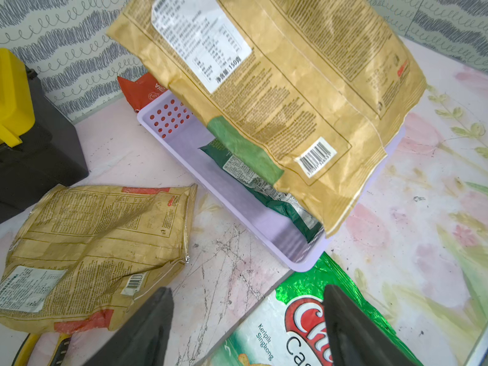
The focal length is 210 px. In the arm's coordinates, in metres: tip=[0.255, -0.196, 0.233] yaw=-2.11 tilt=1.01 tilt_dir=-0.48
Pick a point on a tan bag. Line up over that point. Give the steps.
Tan bag: pixel (100, 244)
Where the gripper would land: (264, 307)
Gap right in the image ≈ -0.225 m
Gap up in the image ≈ 0.073 m
Image right, in the arm's axes = (cos(yaw), sin(yaw)) = (cos(-2.11), sin(-2.11)) = (-0.513, -0.858)
Image up, in the arm's axes = (-sin(yaw), cos(yaw)) = (0.858, -0.513)
Move = gap right × image right + gap up × image up = -0.225 × (-0.513, -0.858) + 0.073 × (0.858, -0.513) = (0.178, 0.156) m
Goal = tip + move = (0.255, -0.196) + (0.178, 0.156) = (0.433, -0.040) m
Distance to move = √(0.178² + 0.156²) = 0.237 m
Lined up already (within 0.02 m)? 0.237 ≥ 0.02, so no
